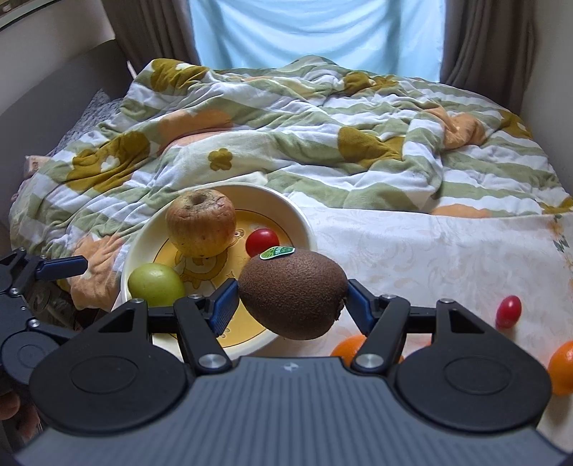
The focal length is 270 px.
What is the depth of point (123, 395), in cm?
3.8
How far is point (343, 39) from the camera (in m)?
1.084
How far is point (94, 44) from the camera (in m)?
0.889
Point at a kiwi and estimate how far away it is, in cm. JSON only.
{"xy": [295, 293], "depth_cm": 11.3}
